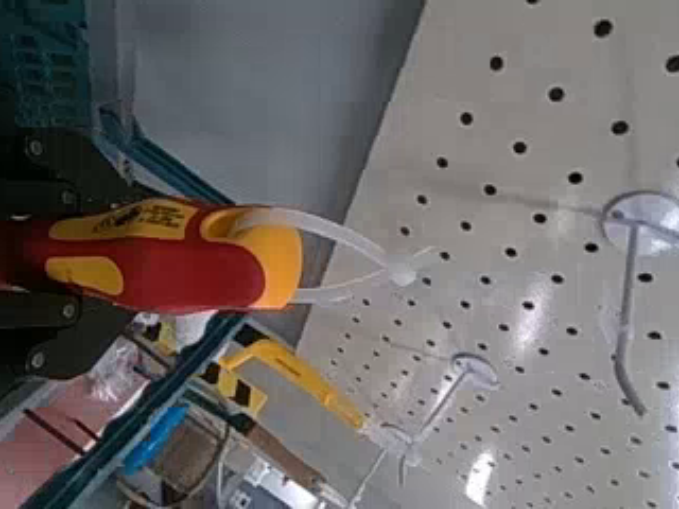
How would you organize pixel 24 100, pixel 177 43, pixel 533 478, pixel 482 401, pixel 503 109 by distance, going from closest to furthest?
pixel 503 109 → pixel 24 100 → pixel 177 43 → pixel 482 401 → pixel 533 478

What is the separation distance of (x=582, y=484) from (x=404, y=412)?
0.156m

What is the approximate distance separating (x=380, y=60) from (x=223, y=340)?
17.5cm

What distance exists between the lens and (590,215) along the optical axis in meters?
0.224

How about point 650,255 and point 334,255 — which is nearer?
point 650,255

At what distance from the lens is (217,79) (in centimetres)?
32.8

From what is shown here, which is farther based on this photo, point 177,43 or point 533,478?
point 533,478

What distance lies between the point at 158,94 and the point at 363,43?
0.197 meters

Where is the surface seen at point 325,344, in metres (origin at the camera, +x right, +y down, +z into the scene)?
(-0.013, 0.085, 0.434)

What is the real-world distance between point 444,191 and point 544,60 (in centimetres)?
8.4

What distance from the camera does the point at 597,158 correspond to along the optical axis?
0.206m

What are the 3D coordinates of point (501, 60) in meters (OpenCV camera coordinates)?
(0.070, -0.085, 0.202)

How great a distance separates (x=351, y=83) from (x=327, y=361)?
27.3cm

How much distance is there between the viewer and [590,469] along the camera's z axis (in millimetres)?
353

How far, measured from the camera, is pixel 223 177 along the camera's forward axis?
1.302 feet

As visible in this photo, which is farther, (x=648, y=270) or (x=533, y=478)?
(x=533, y=478)

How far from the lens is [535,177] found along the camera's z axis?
0.740 ft

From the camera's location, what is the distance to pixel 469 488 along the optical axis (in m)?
0.481

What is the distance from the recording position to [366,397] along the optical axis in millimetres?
462

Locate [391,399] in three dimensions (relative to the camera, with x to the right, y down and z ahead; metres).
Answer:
(0.049, 0.139, 0.439)

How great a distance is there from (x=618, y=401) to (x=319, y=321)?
0.232 m

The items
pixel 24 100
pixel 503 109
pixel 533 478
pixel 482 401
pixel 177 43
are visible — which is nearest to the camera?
pixel 503 109

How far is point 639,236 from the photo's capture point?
214 millimetres
